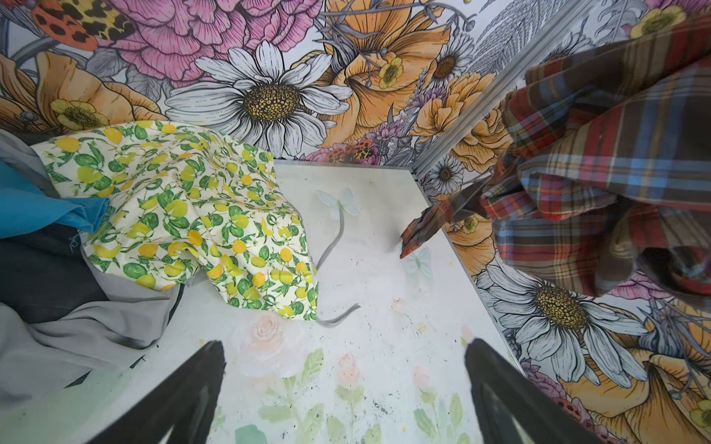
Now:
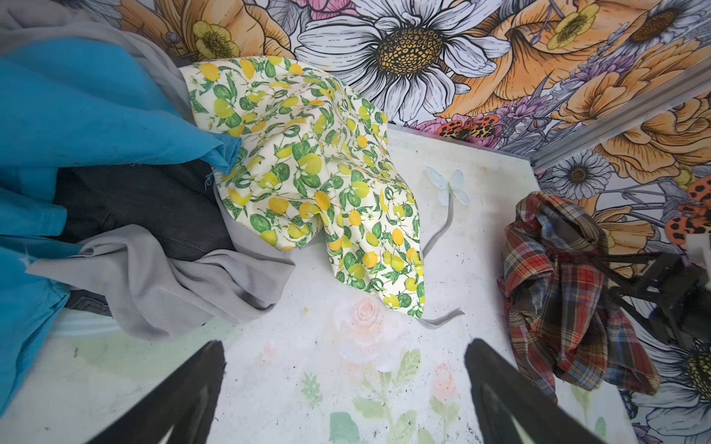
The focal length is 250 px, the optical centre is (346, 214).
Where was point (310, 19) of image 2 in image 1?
[172, 87]
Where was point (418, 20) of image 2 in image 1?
[269, 79]
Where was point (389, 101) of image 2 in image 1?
[271, 142]
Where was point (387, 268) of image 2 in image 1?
[276, 283]
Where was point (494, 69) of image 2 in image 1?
[348, 106]
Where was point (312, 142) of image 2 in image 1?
[176, 190]
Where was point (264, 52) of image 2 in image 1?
[135, 118]
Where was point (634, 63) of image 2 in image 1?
[447, 91]
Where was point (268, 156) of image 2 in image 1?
[133, 209]
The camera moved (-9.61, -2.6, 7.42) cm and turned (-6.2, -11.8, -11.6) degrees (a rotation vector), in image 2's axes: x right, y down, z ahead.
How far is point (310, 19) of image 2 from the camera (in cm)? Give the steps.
Same point in image 1: (172, 87)
Lens distortion: small, but non-square pixels can throw off triangulation
Depth by eye ≈ 34.0 cm
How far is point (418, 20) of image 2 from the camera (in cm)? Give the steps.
Same point in image 1: (269, 79)
Lens distortion: small, but non-square pixels can throw off triangulation
Depth by eye ≈ 35.5 cm
